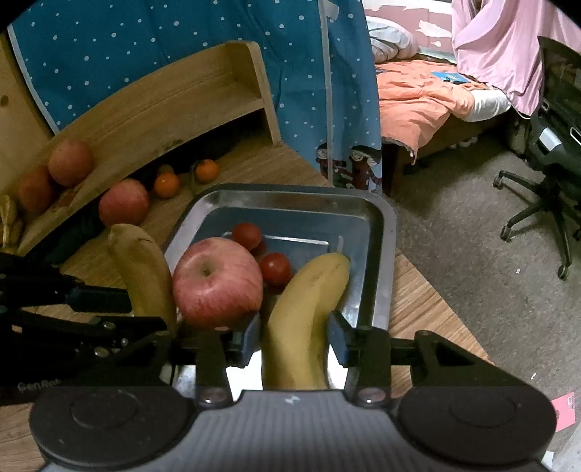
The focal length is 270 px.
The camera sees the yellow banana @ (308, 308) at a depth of 13.1 centimeters.
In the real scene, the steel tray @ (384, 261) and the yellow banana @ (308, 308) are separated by 8.2 centimeters, point to point.
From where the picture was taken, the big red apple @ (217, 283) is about 15.7 centimeters away.
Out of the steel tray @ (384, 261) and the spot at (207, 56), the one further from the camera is the spot at (207, 56).
